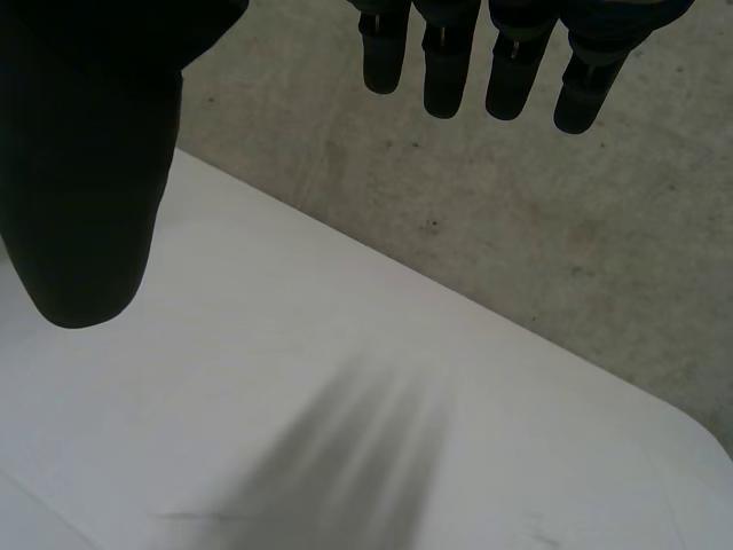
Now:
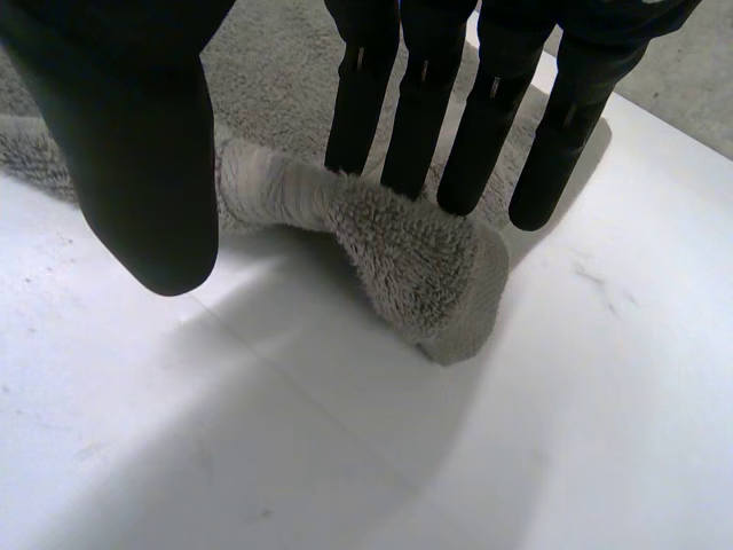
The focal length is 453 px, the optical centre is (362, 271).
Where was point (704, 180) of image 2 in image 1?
[588, 395]
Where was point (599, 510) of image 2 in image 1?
out of view
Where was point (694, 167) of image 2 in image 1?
[578, 384]
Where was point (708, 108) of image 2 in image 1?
[572, 328]
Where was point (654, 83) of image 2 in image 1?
[531, 310]
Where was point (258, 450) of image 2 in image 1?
out of view
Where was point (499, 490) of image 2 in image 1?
out of view
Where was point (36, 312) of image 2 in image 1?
out of view
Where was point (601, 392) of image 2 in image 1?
out of view
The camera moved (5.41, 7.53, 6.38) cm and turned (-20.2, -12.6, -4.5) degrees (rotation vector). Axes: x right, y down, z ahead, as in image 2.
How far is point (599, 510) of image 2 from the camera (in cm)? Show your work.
Same point in image 1: out of view, so can't triangulate
Depth by eye ≈ 16.2 cm
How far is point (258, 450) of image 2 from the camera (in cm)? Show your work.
Same point in image 1: out of view, so can't triangulate
Depth by eye ≈ 13.9 cm
